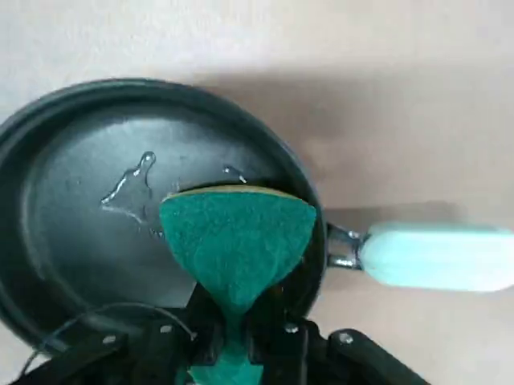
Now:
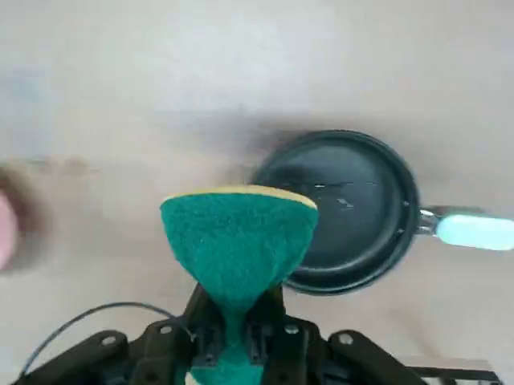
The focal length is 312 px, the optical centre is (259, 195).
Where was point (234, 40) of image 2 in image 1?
out of view
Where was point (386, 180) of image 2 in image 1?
[267, 174]
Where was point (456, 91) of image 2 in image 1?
out of view
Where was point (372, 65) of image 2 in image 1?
out of view
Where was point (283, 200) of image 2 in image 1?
moved
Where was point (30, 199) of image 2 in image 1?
out of view
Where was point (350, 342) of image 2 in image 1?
on the gripper
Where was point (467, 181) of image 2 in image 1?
[421, 158]
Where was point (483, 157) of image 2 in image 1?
[445, 110]
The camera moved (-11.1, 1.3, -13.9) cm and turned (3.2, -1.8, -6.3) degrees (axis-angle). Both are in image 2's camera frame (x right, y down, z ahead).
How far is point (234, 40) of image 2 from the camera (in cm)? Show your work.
Match in image 1: out of view, so can't triangulate
Depth by eye ≈ 26.5 cm
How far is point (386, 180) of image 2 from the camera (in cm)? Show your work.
Match in image 1: (267, 174)
Lens distortion: small
With the camera's turn undone = (267, 174) rotated by (-3.2, 1.8, 6.3) degrees = (278, 193)
Disparity in x = 278 - 386 = -108 px
Pixels from centre = 278 - 259 = 19 px
Depth = (focal length · move right - pixels from centre · move ahead) / disparity = (312 · (-11.1) - 19 · (-13.9)) / (-108) = (-3463.2 - (-264.1)) / (-108) = -3199.1 / (-108) = 29.6 cm
